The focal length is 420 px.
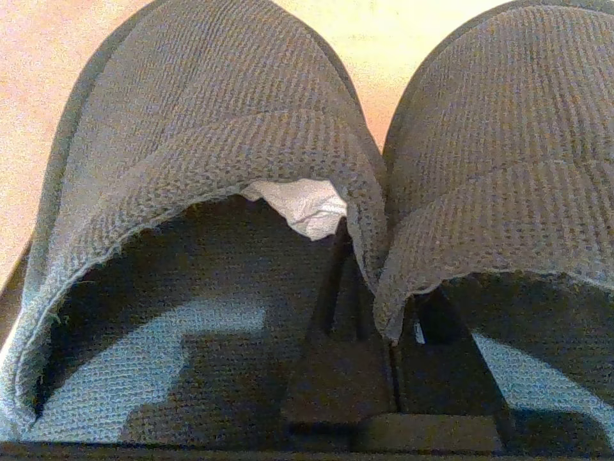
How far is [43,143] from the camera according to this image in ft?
0.65

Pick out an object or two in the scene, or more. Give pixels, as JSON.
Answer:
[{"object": "slippers", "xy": [542, 147]}]

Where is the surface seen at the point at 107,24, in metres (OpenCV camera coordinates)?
(-0.108, -0.112, 0.235)

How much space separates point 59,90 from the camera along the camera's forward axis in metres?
0.21

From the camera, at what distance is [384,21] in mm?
281

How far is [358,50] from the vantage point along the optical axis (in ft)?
0.89

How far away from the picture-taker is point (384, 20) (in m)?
0.28

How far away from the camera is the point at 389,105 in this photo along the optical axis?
0.797ft

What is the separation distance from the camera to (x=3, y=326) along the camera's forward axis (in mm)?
184

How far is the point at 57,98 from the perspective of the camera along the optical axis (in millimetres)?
205
